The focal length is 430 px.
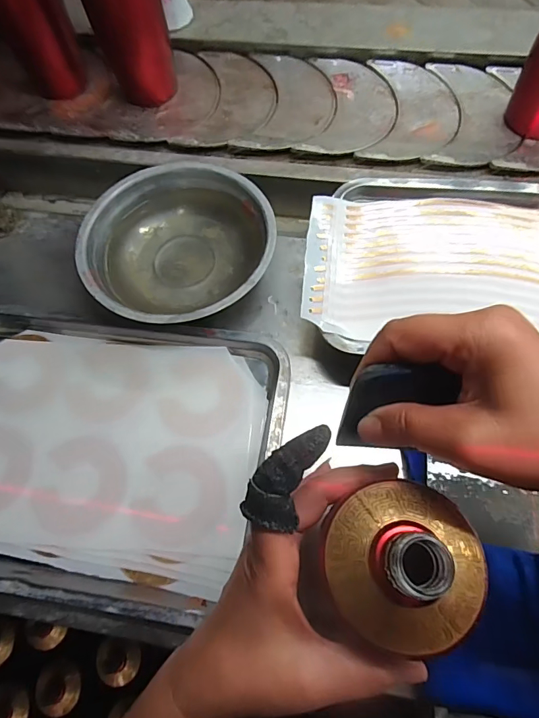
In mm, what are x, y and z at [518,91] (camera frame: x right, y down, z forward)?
(286, -307, 491)

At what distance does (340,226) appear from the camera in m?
0.431

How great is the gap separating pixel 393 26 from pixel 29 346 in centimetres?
60.9

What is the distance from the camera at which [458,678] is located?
0.304 meters

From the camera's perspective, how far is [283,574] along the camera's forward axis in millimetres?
211

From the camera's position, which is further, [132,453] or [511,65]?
[511,65]

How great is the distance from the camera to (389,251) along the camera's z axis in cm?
42.5

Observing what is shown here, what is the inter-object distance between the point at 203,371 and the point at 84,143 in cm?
33.4

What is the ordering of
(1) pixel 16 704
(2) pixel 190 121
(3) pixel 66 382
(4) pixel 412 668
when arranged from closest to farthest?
1. (4) pixel 412 668
2. (3) pixel 66 382
3. (2) pixel 190 121
4. (1) pixel 16 704

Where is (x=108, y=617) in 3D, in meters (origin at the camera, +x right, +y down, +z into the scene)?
(-0.128, 0.205, 0.340)

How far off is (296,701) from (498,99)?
0.645 meters

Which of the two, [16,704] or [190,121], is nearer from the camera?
[190,121]

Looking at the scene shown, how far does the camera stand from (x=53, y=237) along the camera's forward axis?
1.689 feet

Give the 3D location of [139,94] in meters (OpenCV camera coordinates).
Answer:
(-0.166, -0.338, 0.548)

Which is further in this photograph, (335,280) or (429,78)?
(429,78)

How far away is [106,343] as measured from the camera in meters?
0.441

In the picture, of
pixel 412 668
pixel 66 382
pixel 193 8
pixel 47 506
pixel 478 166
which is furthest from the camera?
pixel 193 8

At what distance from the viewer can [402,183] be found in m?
0.448

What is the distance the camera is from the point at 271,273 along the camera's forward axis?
18.70 inches

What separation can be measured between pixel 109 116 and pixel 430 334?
55.0cm

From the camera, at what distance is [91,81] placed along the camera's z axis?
1.949 feet

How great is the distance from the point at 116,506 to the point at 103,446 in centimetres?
5.7

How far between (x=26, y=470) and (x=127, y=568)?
135 millimetres
